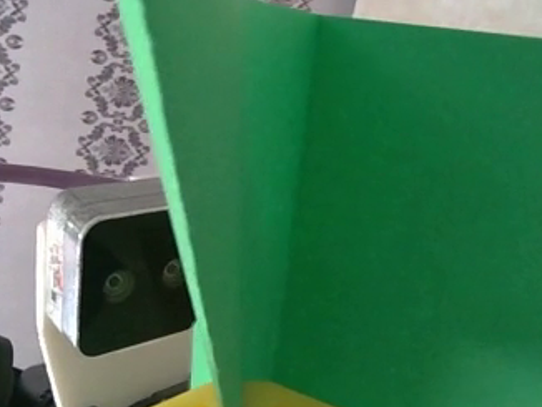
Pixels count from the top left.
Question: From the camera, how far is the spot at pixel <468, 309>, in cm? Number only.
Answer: 12

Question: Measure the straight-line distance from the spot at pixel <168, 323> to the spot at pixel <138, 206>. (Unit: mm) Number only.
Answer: 34

